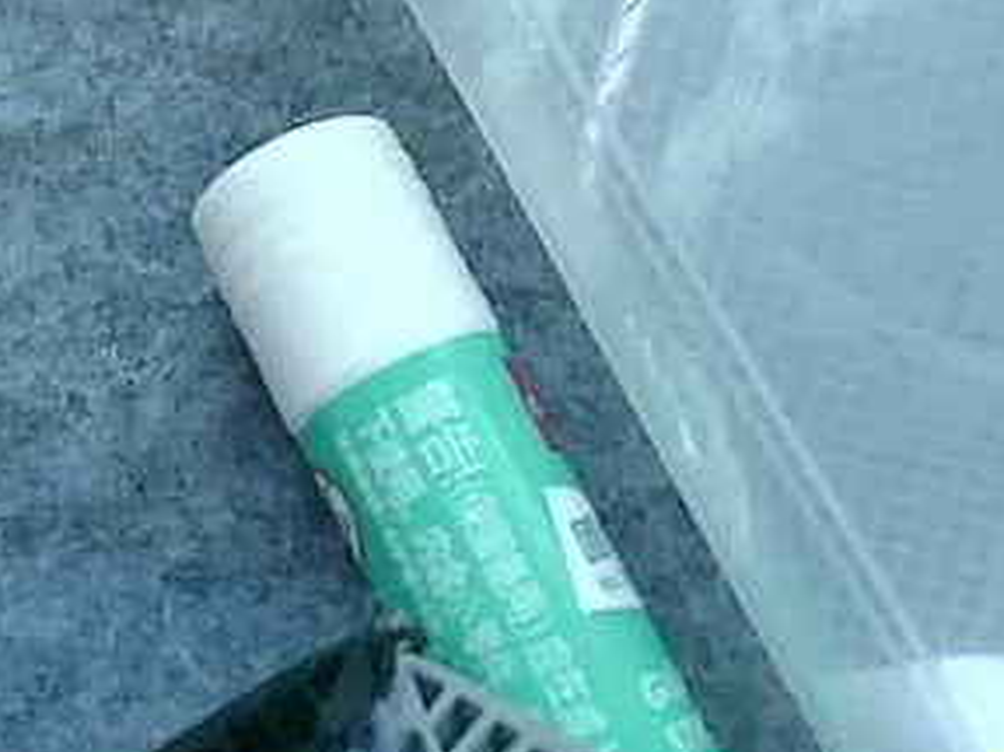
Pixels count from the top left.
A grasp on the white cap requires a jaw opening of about 2.0 cm.
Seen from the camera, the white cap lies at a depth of 13.3 cm.
